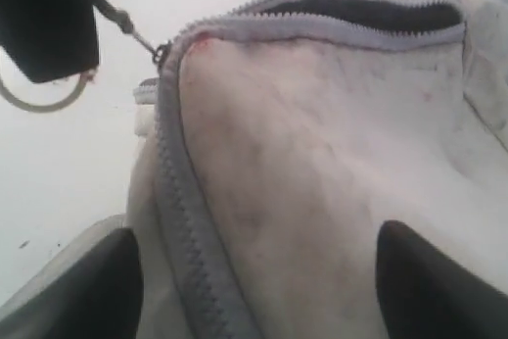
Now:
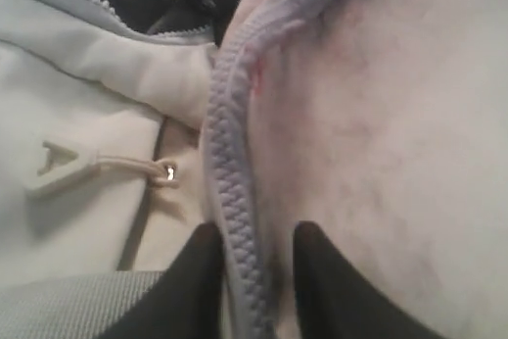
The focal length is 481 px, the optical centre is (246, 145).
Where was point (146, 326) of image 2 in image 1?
on the gripper
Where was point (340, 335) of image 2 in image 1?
on the gripper
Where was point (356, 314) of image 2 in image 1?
on the gripper
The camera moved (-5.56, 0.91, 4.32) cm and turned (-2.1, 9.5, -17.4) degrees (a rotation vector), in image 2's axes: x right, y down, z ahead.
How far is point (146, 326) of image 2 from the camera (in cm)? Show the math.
In image 1: it moves with the camera, so can't triangulate
Estimated depth ≈ 7.6 cm
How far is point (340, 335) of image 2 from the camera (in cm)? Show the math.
In image 1: it moves with the camera, so can't triangulate
Estimated depth ≈ 7.2 cm
